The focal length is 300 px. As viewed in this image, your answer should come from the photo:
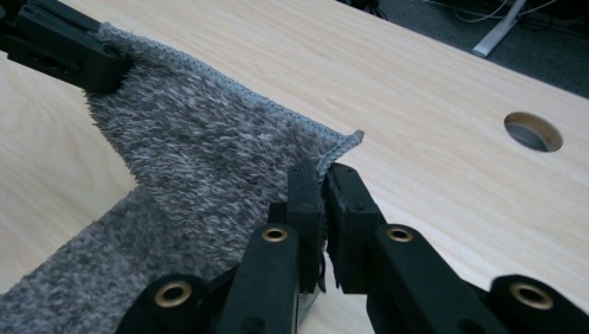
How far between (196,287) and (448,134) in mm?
269

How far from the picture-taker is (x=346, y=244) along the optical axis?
0.246 ft

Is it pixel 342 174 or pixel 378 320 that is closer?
pixel 378 320

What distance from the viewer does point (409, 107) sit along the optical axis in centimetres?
28.7

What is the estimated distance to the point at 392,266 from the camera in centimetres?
6.0

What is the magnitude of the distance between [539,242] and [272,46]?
29.8cm

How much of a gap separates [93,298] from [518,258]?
0.27 meters

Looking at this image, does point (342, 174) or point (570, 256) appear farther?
point (570, 256)

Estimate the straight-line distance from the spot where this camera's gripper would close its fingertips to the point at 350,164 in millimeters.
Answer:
137

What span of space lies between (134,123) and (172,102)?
1.26 inches

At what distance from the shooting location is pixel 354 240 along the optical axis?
2.94 inches

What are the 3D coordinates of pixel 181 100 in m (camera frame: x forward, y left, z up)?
(0.111, 0.042, 0.024)

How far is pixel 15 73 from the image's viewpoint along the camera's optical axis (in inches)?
11.48

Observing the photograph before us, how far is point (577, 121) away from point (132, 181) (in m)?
0.40

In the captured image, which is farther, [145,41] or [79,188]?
[79,188]

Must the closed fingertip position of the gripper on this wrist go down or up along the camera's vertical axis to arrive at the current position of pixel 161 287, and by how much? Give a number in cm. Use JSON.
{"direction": "down", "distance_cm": 1.6}

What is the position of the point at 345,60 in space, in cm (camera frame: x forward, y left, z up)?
(32.6, -5.5, 11.5)

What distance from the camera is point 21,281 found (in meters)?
0.18

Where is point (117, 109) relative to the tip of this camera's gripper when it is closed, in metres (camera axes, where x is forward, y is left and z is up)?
(0.027, 0.091, 0.033)

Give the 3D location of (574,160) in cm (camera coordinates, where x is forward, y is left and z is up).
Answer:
(25.9, -24.2, 0.5)

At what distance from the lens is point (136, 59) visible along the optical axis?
136 mm

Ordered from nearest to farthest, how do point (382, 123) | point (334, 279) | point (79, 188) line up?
point (334, 279), point (79, 188), point (382, 123)

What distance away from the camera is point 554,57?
145.2cm

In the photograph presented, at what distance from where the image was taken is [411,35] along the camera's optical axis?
363mm

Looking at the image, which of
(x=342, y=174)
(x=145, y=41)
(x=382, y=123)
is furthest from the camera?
(x=382, y=123)

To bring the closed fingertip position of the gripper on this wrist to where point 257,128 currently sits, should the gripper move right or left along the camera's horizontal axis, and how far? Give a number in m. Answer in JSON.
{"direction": "left", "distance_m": 0.020}

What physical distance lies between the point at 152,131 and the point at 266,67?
0.706 feet
